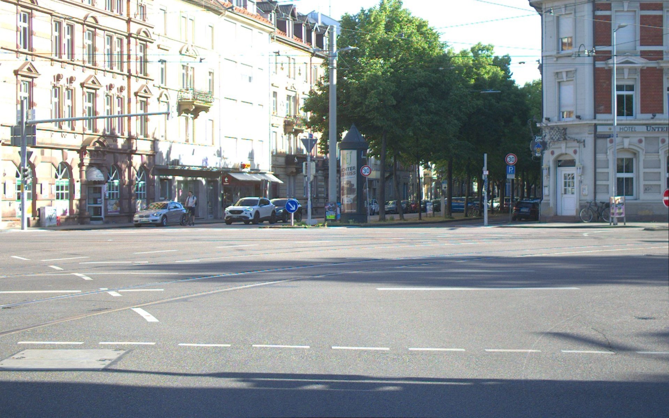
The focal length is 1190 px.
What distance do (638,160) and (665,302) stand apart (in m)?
44.2

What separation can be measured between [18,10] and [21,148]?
689 cm

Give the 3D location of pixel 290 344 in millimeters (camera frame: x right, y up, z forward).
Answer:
(-391, -1294, 11105)

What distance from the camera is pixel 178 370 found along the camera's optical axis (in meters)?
9.53

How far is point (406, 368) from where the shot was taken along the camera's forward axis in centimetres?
982

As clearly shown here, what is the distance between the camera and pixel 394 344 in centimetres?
1120

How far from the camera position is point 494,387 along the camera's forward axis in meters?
9.06

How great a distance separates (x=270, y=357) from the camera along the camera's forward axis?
10.2m

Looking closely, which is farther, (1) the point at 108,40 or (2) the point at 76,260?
(1) the point at 108,40

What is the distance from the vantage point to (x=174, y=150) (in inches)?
3062

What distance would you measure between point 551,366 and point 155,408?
12.1 ft

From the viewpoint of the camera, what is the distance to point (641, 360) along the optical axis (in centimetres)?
1050

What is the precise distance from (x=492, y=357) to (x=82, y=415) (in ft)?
13.9

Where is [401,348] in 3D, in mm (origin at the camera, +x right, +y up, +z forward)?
(642, -1316, 11023)

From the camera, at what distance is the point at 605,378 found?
9.39 meters

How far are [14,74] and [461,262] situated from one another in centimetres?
4190

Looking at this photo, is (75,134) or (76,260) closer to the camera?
(76,260)

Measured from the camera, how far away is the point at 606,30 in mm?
57415

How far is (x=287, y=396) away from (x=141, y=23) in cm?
6729

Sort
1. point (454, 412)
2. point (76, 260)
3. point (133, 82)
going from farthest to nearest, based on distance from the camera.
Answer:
point (133, 82) > point (76, 260) > point (454, 412)

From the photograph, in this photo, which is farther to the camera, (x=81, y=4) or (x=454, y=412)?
(x=81, y=4)

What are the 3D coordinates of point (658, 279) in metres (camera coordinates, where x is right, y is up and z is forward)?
(5.17, -1.17, 18.93)

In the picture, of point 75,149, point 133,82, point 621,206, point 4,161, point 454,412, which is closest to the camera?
point 454,412
